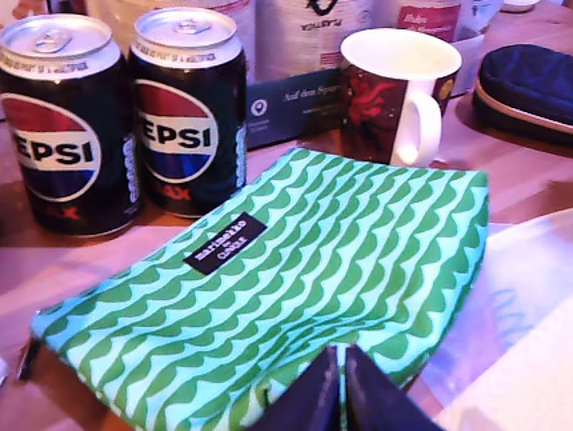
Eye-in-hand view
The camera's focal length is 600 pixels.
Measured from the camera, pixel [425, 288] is 278 mm away.
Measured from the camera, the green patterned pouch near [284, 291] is 311 mm away.
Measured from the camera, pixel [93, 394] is 257 mm away.
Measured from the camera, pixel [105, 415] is 271 mm away.
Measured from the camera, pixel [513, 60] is 490 mm away.
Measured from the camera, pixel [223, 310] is 300 mm away.
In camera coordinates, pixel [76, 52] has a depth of 304 mm.
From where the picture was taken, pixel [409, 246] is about 303 mm away.
